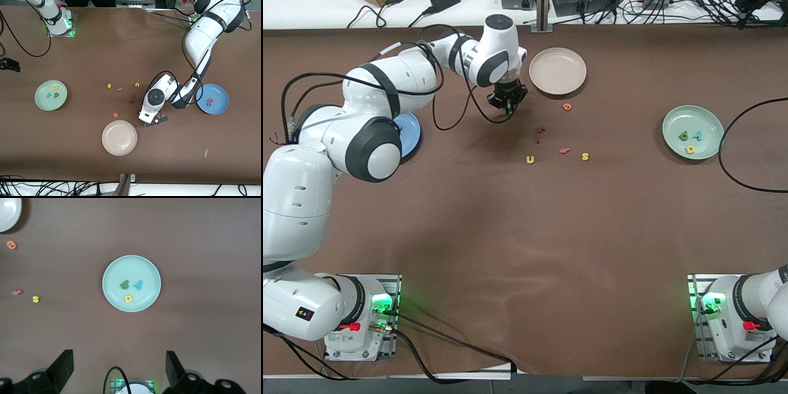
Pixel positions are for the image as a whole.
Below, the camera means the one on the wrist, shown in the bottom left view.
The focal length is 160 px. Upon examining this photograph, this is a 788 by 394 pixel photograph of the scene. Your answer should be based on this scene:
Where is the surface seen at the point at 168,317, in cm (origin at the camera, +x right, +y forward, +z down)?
(14.2, 59.9, 8.0)

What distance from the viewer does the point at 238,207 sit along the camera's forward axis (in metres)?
0.480

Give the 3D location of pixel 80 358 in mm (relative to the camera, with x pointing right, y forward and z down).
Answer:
(-216, 666, 263)

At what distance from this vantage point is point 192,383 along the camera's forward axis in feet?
0.323

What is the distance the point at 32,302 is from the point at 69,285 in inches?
6.54

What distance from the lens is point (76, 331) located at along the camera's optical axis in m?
0.625

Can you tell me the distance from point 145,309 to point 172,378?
18.35 inches

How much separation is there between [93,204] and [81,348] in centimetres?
53.2

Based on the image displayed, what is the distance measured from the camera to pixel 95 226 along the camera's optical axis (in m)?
0.502

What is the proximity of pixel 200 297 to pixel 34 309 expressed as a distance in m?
0.622

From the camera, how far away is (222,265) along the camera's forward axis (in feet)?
1.756

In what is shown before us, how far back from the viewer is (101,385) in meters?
0.711

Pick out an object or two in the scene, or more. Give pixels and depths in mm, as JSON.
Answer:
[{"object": "green plate", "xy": [118, 267], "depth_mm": 532}]

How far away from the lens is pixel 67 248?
0.524 meters

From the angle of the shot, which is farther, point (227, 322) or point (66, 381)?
point (227, 322)

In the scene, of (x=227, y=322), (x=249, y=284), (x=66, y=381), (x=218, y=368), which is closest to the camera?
(x=66, y=381)

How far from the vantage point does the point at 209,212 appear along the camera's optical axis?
0.484 m

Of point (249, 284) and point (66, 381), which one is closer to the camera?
point (66, 381)
